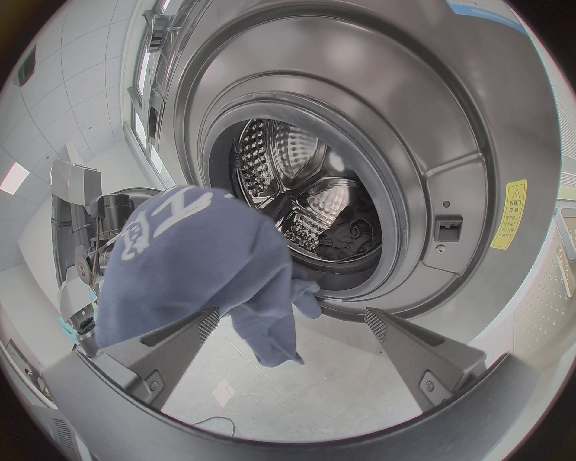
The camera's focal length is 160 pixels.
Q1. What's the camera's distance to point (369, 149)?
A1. 91 millimeters.

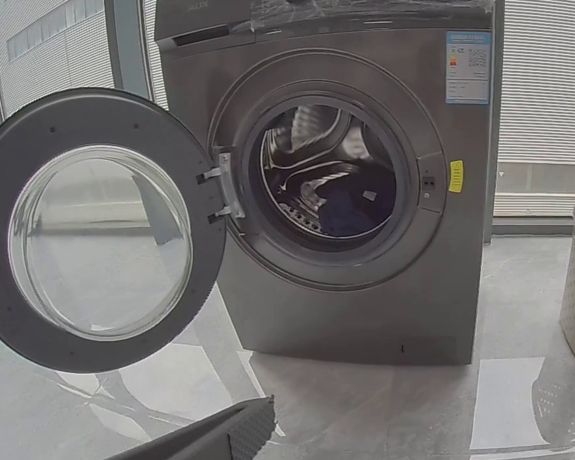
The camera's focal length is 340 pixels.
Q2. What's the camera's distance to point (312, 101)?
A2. 539 millimeters.

